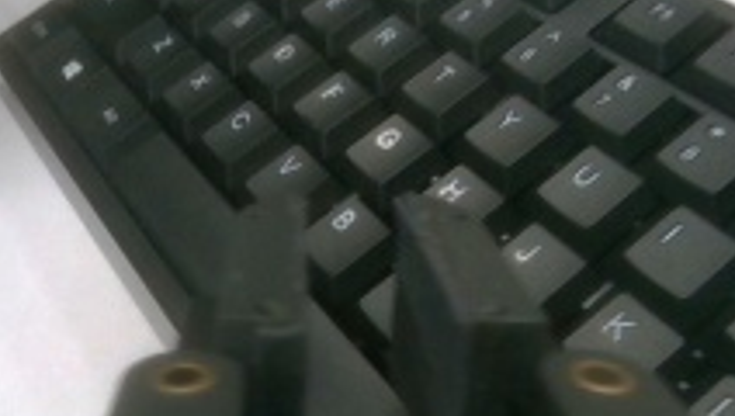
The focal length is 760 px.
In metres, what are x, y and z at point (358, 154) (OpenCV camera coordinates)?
(-0.002, -0.011, 0.152)

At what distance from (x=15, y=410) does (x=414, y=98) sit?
107 millimetres

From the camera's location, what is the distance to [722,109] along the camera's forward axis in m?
0.148

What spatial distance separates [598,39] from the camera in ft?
0.537

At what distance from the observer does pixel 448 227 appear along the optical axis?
0.096 m

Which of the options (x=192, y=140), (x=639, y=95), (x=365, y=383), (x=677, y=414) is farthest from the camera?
(x=192, y=140)

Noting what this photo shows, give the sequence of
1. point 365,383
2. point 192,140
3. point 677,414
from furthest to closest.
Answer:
point 192,140 → point 365,383 → point 677,414

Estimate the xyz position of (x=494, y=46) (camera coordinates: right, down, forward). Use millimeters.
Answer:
(26, -35, 165)

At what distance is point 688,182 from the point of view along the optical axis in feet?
0.445

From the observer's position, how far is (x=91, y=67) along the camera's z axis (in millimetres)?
186

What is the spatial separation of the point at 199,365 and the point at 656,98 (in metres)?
0.111

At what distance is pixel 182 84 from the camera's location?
17.5 centimetres

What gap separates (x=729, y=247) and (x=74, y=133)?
0.461ft

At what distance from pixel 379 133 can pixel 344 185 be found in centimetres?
1.3

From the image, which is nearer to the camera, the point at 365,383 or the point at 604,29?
the point at 365,383

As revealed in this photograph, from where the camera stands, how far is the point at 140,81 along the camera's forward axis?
0.181 m

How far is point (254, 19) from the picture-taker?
0.601 ft

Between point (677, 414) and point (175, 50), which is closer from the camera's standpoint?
point (677, 414)

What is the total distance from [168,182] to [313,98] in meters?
0.036

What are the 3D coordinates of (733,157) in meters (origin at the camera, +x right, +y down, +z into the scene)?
(0.062, -0.009, 0.137)

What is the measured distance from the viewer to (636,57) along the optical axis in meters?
0.158

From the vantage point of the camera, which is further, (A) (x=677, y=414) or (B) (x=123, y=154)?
(B) (x=123, y=154)
